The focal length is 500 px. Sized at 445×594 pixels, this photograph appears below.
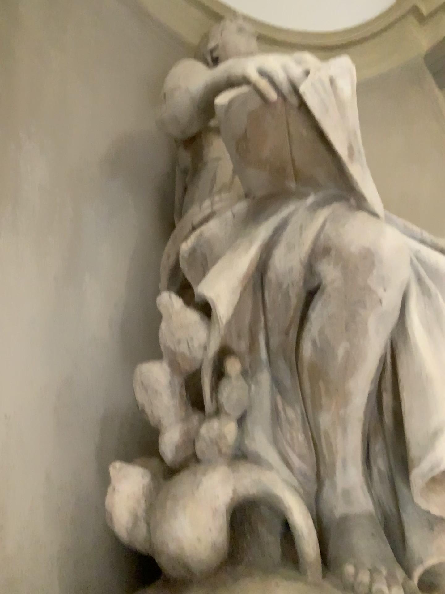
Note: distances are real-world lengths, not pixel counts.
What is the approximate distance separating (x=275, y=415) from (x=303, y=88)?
973 mm

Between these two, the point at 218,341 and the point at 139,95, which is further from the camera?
the point at 139,95

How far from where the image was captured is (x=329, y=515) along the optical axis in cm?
153

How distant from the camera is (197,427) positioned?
4.87ft

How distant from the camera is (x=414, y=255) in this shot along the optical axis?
5.05 feet

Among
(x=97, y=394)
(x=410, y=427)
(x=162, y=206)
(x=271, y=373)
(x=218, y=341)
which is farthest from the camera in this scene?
(x=162, y=206)

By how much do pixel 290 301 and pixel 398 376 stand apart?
0.37m

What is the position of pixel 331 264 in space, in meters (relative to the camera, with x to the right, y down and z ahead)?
(0.30, -0.09, 1.39)

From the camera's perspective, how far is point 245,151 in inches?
64.2

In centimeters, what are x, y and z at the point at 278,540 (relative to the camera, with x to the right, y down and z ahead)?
(16, 71, 143)

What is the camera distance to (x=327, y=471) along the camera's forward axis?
154 cm

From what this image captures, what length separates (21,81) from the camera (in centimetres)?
200

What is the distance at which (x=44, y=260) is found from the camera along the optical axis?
1.88m

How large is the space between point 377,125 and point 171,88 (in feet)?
7.65

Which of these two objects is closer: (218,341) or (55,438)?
(218,341)

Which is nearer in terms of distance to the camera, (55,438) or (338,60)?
(338,60)

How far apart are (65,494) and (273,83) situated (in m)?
1.47

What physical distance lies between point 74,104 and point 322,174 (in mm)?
1409

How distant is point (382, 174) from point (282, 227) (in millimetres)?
2425

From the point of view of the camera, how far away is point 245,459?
1.46m

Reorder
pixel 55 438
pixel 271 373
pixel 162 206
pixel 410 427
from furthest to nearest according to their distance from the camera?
pixel 162 206 → pixel 55 438 → pixel 271 373 → pixel 410 427

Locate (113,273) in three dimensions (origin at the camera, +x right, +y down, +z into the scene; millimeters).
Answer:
(-496, -98, 2248)

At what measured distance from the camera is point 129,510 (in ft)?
4.82
